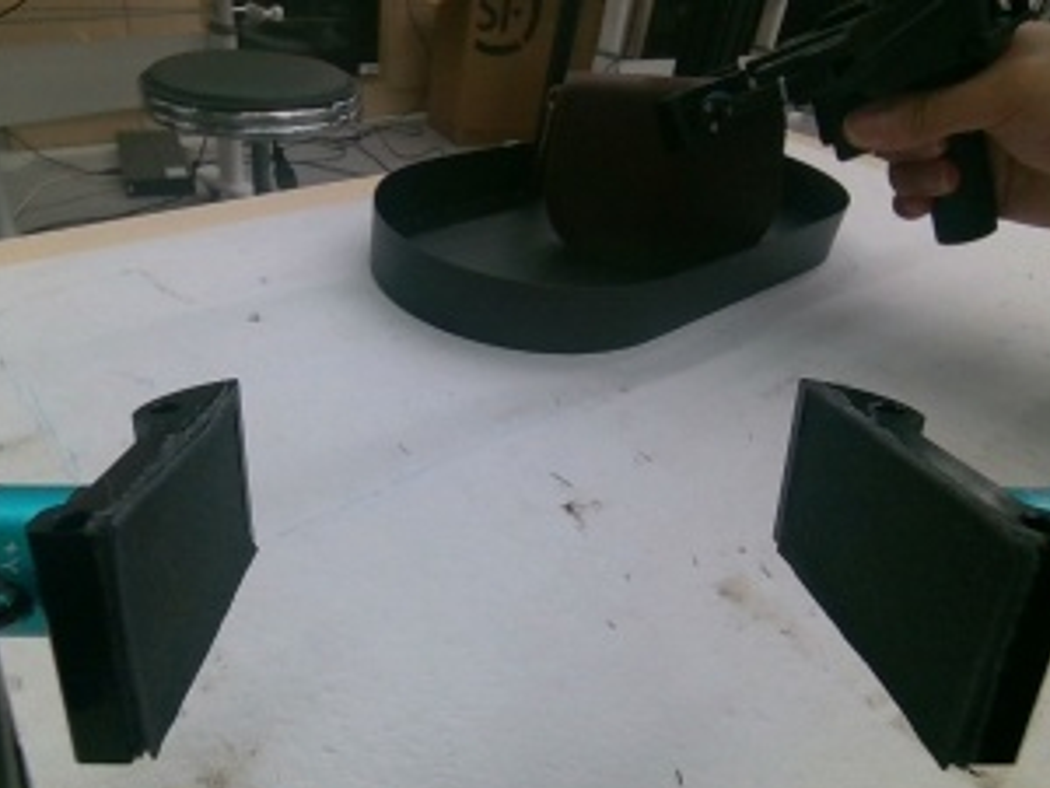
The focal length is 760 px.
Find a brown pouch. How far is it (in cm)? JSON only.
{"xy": [656, 208], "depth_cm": 35.2}
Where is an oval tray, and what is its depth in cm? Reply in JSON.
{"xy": [579, 313], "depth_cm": 29.8}
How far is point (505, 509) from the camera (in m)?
0.23
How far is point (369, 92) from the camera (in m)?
2.69
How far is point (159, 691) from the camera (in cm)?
7.6
